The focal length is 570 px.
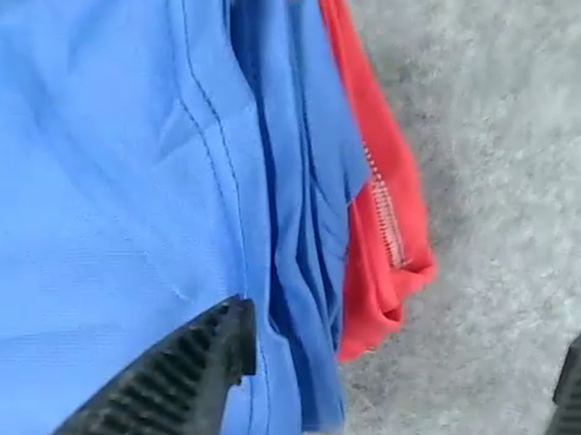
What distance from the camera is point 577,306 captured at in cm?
25.0

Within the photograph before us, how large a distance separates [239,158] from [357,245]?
5.0cm

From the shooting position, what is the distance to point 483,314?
0.811 feet

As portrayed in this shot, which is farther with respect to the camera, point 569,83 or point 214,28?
point 569,83

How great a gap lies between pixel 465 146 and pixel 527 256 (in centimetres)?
5.6

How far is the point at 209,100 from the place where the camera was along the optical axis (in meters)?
0.14

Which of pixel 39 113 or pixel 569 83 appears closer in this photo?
pixel 39 113

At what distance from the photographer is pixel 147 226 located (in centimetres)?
17.3

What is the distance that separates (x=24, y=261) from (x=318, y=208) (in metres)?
0.10

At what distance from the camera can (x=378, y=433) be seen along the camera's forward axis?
24.9cm

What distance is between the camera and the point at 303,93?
150 mm

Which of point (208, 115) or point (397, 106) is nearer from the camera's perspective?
point (208, 115)

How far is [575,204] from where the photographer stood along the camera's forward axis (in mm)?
245

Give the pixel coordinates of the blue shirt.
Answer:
(63, 196)

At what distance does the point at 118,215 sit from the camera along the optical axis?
17.5cm

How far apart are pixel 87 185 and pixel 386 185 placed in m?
0.09

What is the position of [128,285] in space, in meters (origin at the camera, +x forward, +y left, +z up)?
(0.180, 0.052, -0.022)

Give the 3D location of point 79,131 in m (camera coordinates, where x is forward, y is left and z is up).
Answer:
(0.169, 0.062, 0.025)
